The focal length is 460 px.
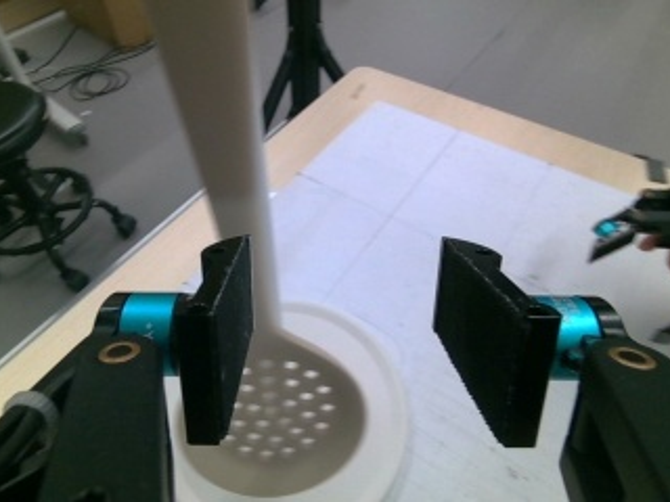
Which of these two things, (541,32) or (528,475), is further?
(541,32)

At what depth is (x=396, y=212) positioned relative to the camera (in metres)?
0.536

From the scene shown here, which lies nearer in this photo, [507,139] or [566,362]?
[566,362]

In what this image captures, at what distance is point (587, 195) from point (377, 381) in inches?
14.26

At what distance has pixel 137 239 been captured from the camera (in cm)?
130.3

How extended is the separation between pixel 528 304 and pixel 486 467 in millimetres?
342

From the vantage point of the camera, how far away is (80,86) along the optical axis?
1.755 meters

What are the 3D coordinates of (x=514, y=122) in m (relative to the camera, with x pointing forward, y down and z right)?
(0.669, -0.184, 0.254)

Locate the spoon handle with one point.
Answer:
(218, 126)

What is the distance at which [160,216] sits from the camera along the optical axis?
1354mm

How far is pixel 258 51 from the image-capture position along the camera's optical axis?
6.355ft

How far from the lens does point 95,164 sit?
148.2 centimetres

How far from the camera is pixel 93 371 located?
0.060m

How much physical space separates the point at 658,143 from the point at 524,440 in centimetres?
193.2

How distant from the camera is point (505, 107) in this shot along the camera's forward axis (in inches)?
68.27

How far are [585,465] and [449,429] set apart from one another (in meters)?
0.338

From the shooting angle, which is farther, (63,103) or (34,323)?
(63,103)

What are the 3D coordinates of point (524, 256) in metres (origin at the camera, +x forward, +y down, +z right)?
(0.502, 0.006, 0.202)
